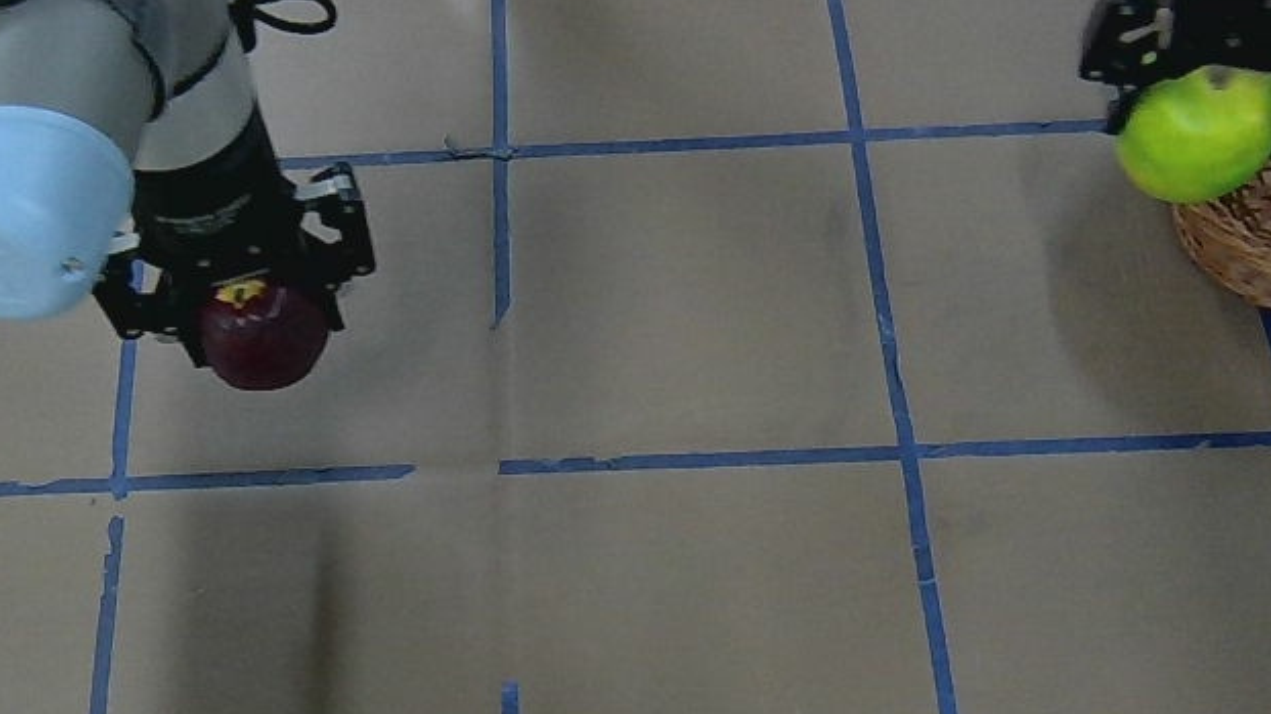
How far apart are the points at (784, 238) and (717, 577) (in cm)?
24.7
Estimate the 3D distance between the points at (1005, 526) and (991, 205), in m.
0.229
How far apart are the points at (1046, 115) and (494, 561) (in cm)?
49.1
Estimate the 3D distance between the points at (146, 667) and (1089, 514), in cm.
56.7
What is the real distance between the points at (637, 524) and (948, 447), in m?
0.197
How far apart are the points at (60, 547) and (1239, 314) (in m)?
0.751
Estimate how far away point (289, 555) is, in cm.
86.9
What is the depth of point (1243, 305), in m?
0.900
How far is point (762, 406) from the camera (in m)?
0.896
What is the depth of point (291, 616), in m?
0.854
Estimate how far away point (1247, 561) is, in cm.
83.3
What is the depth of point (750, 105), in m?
0.986
